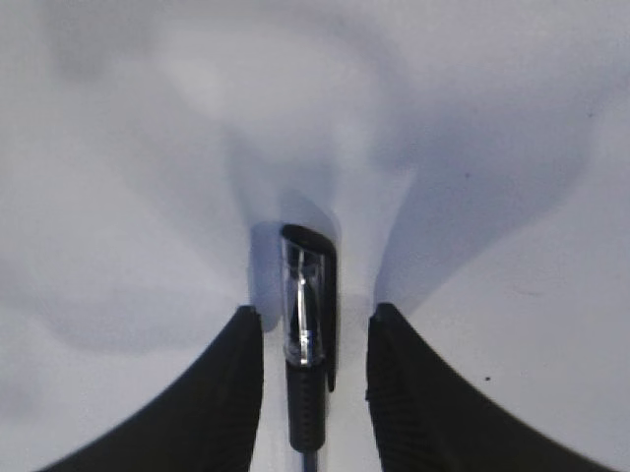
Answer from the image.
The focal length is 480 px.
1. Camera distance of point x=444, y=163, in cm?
I'd estimate 10.6 cm.
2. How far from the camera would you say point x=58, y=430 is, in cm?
That's 14.9 cm.
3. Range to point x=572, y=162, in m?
That's 0.105 m.
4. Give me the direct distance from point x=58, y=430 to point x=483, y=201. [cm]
About 14.2 cm, straight-line.
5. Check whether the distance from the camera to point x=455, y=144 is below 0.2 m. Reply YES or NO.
YES
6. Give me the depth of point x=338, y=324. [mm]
Approximately 127 mm.
